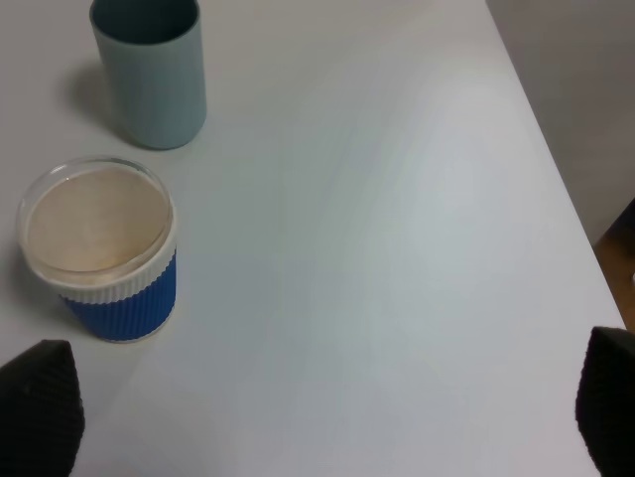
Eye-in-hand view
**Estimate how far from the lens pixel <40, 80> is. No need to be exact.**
48 centimetres

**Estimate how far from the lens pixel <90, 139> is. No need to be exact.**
45 centimetres

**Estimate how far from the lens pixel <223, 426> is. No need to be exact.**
33 centimetres

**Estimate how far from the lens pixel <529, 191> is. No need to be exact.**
47 centimetres

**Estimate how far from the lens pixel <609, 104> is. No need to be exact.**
87 centimetres

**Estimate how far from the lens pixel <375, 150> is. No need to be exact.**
48 centimetres

